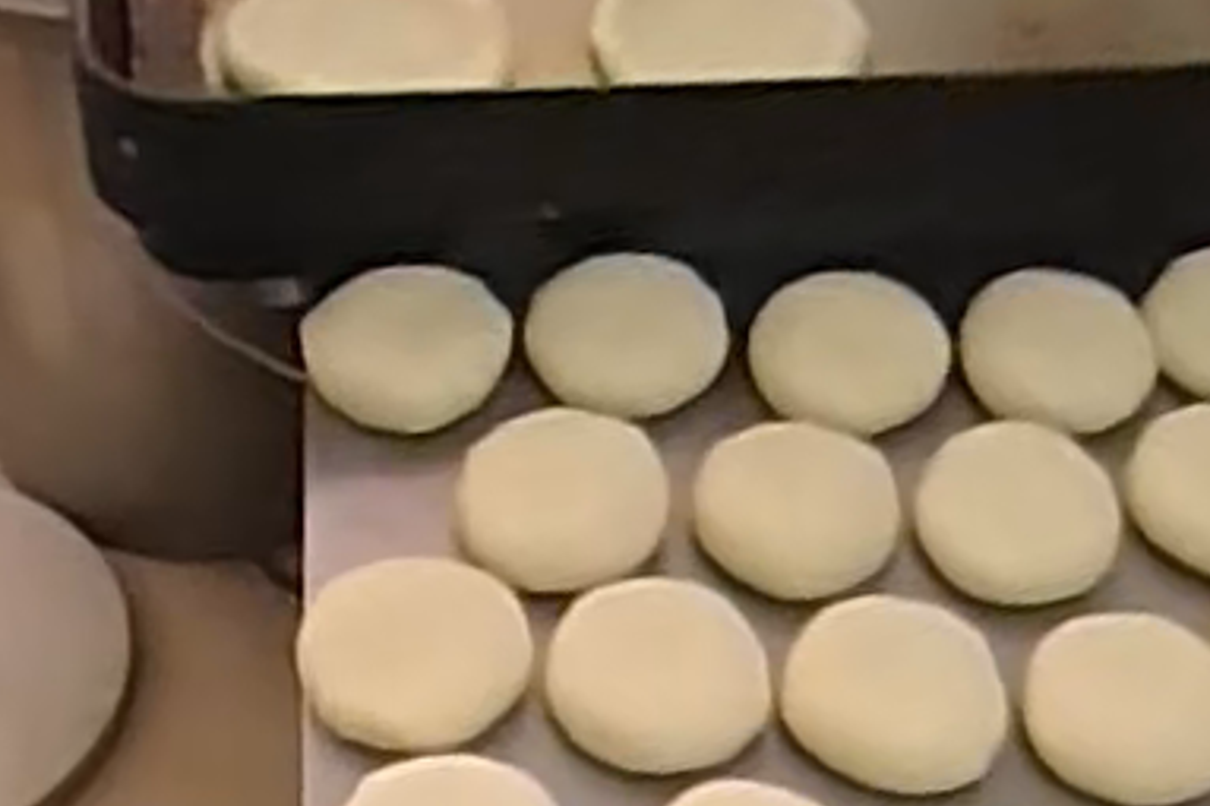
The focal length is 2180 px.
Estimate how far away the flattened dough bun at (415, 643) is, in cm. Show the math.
Edge pixels: (296, 655), (534, 655)
Real size ~ 7.3 cm
Size in the image = 534 - 296 = 238 px
Depth = focal length * real size / size in the image = 2180 * 7.3 / 238 = 66.9 cm
